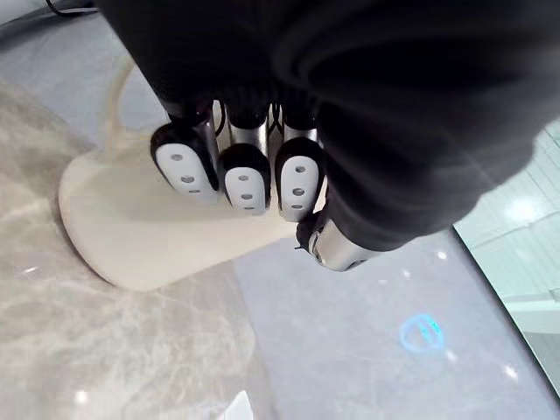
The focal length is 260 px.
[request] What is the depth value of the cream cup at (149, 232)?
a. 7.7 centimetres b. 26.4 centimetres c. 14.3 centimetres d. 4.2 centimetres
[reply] c.
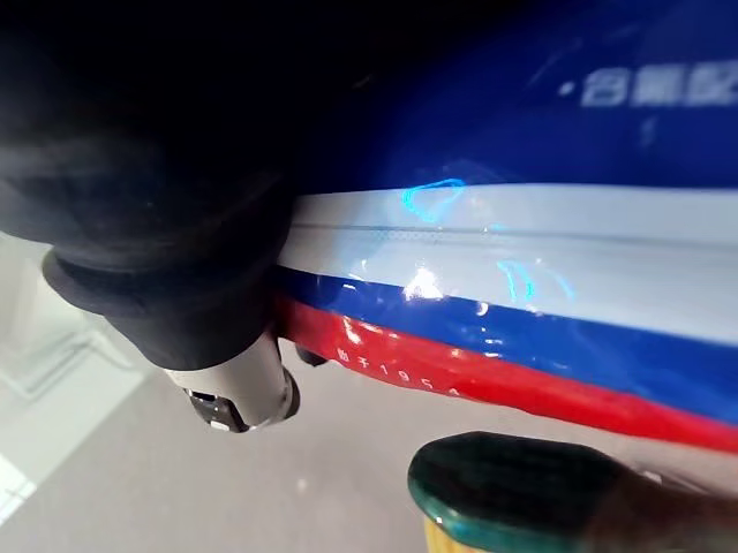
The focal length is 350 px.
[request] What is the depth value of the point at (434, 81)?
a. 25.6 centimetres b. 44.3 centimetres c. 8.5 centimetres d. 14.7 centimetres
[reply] c.
